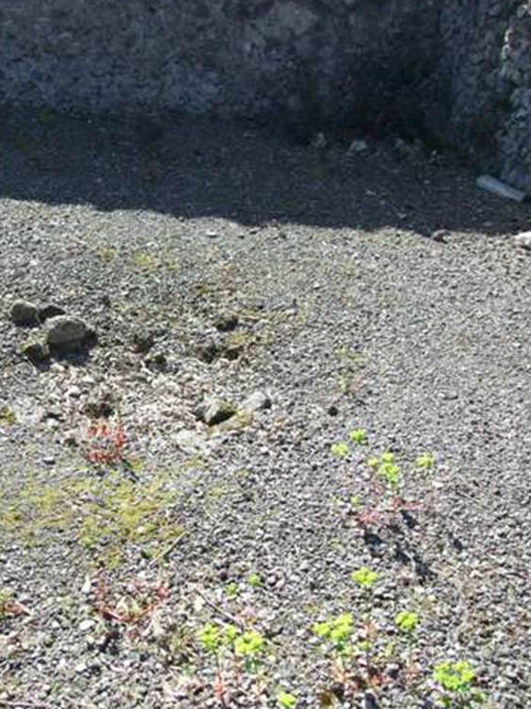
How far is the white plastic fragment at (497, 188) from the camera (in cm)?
688.7
